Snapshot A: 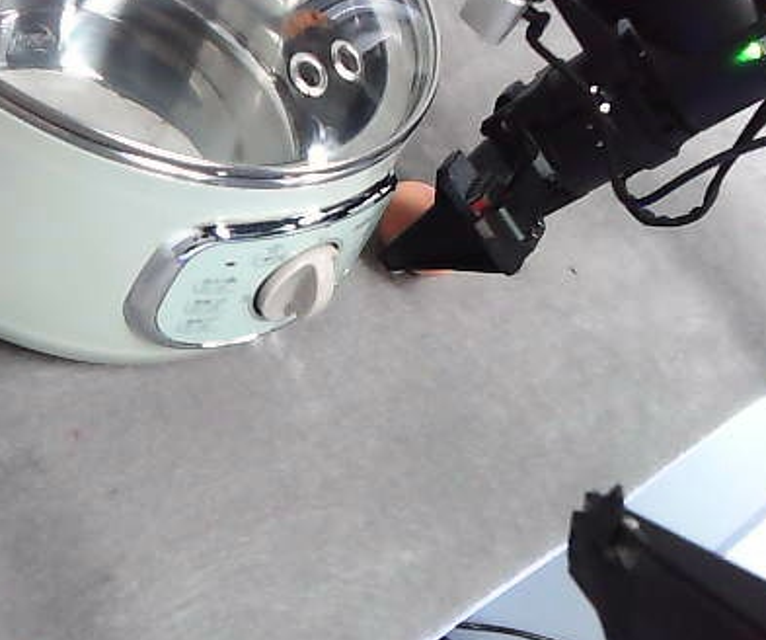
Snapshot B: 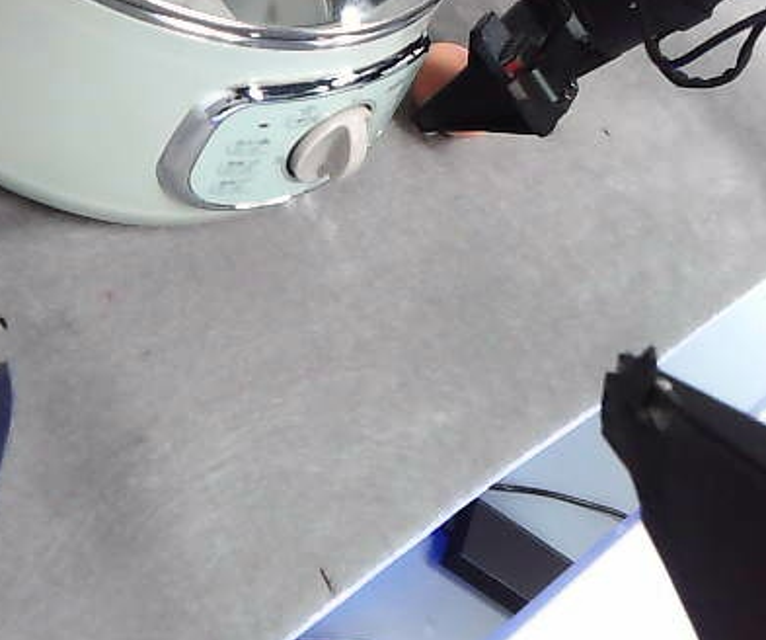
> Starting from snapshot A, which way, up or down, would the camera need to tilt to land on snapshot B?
Down.
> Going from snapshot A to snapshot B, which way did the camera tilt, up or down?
Down.
